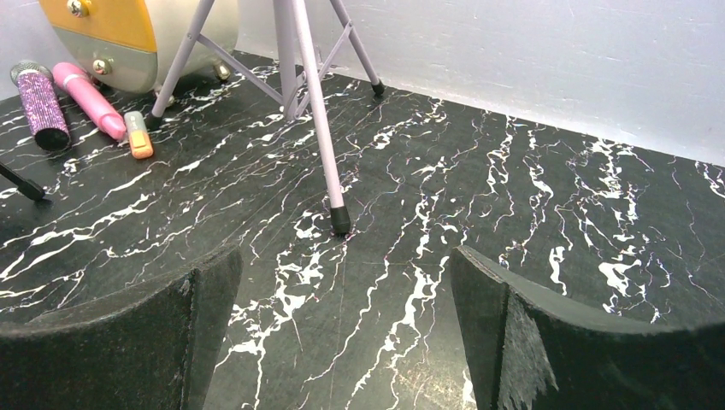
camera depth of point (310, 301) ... 31.7cm.
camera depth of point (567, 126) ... 57.3cm.
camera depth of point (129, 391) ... 7.7cm.
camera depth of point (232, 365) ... 27.3cm.
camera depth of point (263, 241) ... 36.9cm.
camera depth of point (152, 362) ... 8.6cm.
